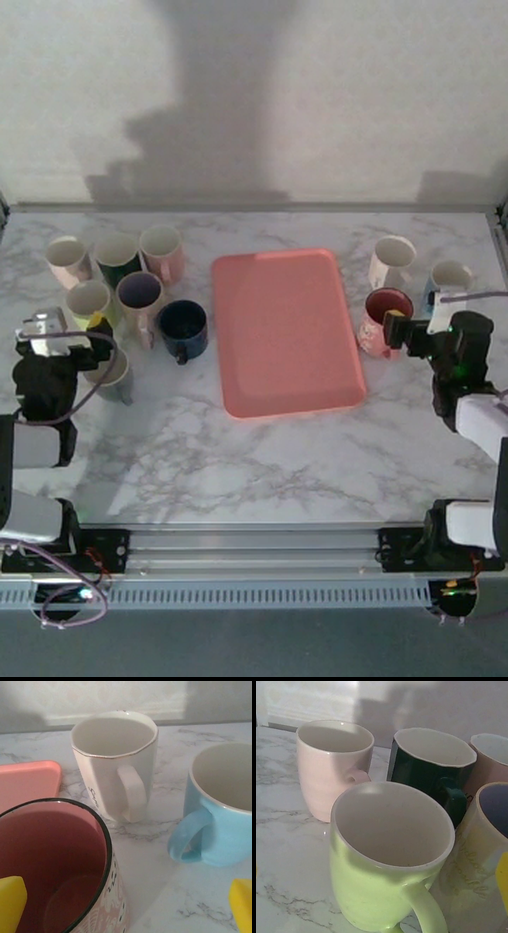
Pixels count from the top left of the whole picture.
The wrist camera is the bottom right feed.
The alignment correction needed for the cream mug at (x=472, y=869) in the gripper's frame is 67mm to the right and 58mm down.
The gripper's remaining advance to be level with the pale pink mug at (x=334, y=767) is 138mm.
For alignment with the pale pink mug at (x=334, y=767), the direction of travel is left.
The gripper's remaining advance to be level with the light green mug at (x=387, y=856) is 95mm.
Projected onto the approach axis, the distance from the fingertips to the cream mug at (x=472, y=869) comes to 49mm.
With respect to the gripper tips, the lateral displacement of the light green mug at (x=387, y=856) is 10mm to the right.
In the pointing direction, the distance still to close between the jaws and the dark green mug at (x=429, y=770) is 127mm.
